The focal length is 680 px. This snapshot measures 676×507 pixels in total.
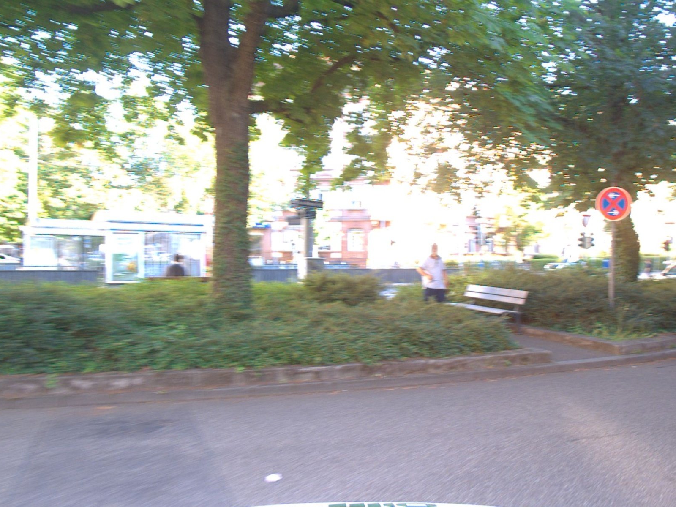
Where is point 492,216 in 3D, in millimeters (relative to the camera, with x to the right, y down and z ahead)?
(16617, -3817, 73009)

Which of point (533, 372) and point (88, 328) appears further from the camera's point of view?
point (533, 372)

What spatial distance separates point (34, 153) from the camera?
134 ft

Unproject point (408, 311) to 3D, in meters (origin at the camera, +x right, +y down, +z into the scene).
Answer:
(1.07, 0.84, 10.36)

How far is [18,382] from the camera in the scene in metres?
7.37

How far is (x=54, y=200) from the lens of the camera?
1661 inches

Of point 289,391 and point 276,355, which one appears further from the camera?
point 276,355

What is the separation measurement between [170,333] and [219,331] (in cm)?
72

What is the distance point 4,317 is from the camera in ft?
25.2

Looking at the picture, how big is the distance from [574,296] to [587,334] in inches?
69.7

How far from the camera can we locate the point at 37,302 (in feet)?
26.5

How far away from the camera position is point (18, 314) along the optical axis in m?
7.79

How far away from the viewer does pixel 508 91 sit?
12.7 m

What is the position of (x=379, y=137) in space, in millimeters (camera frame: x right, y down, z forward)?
(969, -2608, 16080)

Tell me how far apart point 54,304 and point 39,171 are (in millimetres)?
41584

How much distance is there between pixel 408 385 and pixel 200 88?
29.2ft

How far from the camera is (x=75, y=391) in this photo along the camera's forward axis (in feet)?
24.7

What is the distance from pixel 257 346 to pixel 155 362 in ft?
4.01

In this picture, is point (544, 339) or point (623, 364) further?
point (544, 339)

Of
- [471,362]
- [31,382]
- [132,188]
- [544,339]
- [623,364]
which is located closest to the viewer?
[31,382]

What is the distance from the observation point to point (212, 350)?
826 cm

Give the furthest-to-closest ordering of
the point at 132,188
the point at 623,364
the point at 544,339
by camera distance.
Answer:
1. the point at 132,188
2. the point at 544,339
3. the point at 623,364

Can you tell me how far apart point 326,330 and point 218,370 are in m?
1.95
